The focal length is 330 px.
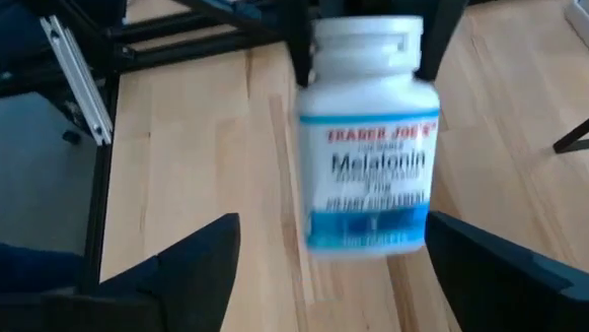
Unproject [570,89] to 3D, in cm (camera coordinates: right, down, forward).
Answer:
(31.3, -8.6, 35.9)

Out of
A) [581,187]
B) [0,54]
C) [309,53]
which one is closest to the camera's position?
[309,53]

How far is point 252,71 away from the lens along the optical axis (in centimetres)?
43.9

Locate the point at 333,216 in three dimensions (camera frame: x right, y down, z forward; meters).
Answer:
(0.013, 0.017, 0.108)

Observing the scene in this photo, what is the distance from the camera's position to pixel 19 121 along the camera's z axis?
1609 mm

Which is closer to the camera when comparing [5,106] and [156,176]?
[156,176]

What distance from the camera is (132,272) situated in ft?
0.221

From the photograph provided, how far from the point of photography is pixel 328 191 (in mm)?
106

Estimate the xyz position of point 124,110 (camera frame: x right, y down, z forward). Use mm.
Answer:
(-229, -75, 449)

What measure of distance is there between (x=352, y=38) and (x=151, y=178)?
0.365 meters

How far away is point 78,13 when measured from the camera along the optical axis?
1.299 feet

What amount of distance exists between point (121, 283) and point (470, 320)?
0.081 m

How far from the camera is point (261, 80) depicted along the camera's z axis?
1.414ft

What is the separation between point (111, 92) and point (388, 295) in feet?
1.432

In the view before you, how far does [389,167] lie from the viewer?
0.101 m

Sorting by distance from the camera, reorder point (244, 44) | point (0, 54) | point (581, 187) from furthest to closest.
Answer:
1. point (0, 54)
2. point (244, 44)
3. point (581, 187)

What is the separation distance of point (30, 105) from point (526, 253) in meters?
2.079

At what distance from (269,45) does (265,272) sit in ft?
0.971

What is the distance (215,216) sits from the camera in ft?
1.221

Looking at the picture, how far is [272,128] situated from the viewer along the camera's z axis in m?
0.403

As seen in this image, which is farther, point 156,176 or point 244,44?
point 244,44

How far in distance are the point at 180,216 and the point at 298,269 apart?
0.487 ft
